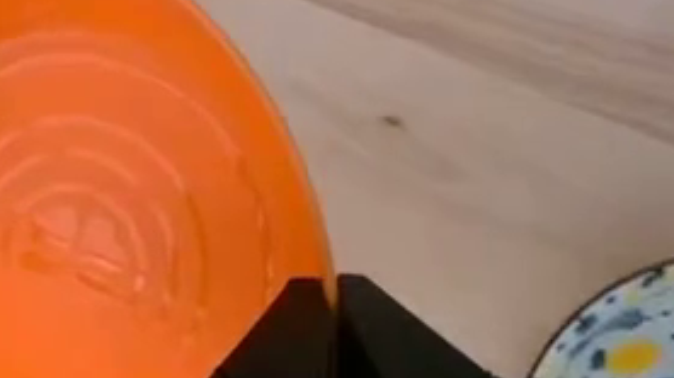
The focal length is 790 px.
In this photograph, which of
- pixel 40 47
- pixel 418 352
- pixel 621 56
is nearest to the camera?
pixel 418 352

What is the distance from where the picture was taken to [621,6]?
277 millimetres

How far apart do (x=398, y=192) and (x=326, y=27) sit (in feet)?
0.221

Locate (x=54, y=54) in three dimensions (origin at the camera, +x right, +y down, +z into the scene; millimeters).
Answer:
(-49, -23, 130)

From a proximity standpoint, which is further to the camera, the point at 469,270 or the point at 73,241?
the point at 469,270

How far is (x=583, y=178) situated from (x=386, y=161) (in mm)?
67

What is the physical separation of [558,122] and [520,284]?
5.8 centimetres

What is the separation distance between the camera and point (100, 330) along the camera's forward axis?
0.137 m

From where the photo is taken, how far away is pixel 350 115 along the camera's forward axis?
293 millimetres

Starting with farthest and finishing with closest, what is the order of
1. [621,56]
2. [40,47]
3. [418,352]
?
1. [621,56]
2. [40,47]
3. [418,352]

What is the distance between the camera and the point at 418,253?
0.943 feet

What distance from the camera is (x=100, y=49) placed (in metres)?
0.129

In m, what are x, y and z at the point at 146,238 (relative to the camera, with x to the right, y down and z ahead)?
(-0.033, 0.009, 0.133)

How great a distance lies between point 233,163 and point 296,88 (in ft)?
0.562

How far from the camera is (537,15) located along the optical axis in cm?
28.2

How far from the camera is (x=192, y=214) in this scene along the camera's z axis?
132mm

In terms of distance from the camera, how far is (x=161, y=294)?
0.441 feet

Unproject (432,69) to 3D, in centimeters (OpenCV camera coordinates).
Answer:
(3.4, -4.3, 28.8)

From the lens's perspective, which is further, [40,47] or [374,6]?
[374,6]

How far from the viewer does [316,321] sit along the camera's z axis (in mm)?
88

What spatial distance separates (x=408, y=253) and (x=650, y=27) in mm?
112

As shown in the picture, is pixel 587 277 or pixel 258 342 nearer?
pixel 258 342

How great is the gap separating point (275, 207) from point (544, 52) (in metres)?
0.182
